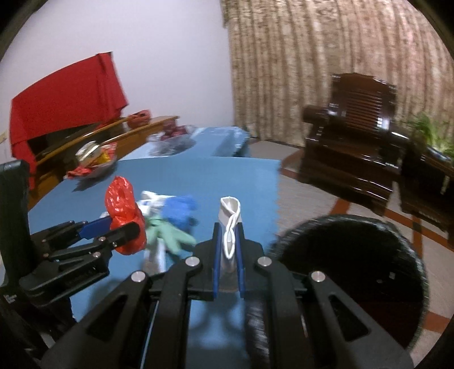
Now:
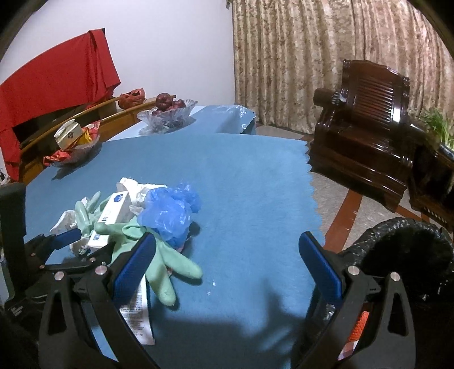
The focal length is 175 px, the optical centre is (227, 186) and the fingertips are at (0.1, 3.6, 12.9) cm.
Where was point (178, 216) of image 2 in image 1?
[183, 212]
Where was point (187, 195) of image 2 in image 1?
[189, 200]
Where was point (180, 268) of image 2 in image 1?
[185, 240]
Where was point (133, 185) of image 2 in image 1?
[153, 195]
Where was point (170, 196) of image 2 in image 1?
[178, 201]
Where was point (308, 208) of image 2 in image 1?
[272, 210]
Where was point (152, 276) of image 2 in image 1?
[169, 243]
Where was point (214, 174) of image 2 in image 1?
[209, 188]
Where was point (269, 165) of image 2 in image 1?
[248, 181]
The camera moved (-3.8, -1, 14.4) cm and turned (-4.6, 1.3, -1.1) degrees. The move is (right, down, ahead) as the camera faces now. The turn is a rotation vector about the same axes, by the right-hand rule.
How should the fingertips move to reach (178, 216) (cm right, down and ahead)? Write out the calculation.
Same point in image 1: (183, 212)
Lens distortion: small
With the camera's turn undone = (183, 212) rotated by (4.6, -1.3, 1.1) degrees = (179, 197)
Disparity in y = 197 - 216 = -19 px
Pixels from centre = 197 - 186 = 11 px
Depth = (focal length * move down - pixels from centre * move ahead) / disparity = (175 * (-1) - 11 * 14.4) / (-19) = (-175 - 158.4) / (-19) = -333.4 / (-19) = 17.5 cm
Right of the camera: about -5.1 cm
Down from the camera: about 3.2 cm
Offset = (right, down, depth) - fingertips = (-5.1, 3.2, 17.5) - (0.1, 3.6, 12.9) = (-5.2, -0.4, 4.6) cm
Between the fingers? no
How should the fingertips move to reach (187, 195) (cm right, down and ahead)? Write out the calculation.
Same point in image 1: (189, 200)
Lens distortion: too large to triangulate
Depth by eye: about 19.1 cm
Right of the camera = (x - centre x) * depth / focal length = (187 - 227) * 19.1 / 175 = -4.4 cm
Down from the camera = (y - centre y) * depth / focal length = (195 - 186) * 19.1 / 175 = 1.0 cm
Offset = (right, down, depth) - fingertips = (-4.4, 1.0, 19.1) - (0.1, 3.6, 12.9) = (-4.5, -2.6, 6.2) cm
Between the fingers? no
